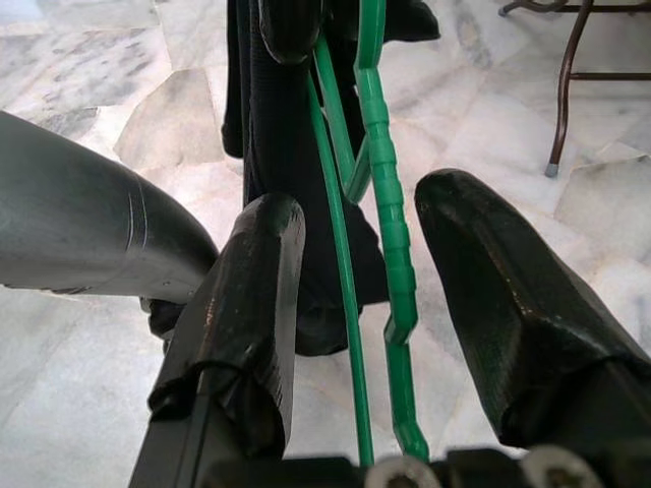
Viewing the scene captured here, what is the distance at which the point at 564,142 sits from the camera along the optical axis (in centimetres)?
99.2

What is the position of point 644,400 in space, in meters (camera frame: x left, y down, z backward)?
(-0.048, 0.024, -0.061)

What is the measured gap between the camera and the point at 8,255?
0.21 meters

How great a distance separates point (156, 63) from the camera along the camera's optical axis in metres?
1.10

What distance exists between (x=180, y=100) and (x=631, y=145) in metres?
1.13

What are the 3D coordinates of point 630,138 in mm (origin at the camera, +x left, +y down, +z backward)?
(-753, -245, -1004)

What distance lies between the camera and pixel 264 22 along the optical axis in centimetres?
13.2

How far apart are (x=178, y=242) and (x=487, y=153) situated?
0.86 m

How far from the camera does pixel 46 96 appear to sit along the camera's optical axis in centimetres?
104.1

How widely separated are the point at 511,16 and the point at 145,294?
1.34 m

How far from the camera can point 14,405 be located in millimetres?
695

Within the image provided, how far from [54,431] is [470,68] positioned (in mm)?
1241

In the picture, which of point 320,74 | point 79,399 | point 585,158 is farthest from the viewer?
point 585,158

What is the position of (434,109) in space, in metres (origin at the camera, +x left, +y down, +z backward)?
(-0.276, -0.328, -1.039)

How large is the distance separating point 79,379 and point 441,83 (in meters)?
1.06

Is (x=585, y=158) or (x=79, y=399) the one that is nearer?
(x=79, y=399)

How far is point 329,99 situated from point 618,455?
107 millimetres

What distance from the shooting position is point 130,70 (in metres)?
1.08

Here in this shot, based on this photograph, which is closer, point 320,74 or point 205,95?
point 320,74

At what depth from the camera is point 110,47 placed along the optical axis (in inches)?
44.42

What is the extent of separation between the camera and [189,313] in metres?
0.07

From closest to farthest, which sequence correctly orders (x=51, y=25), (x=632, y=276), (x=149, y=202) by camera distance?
(x=149, y=202) < (x=632, y=276) < (x=51, y=25)
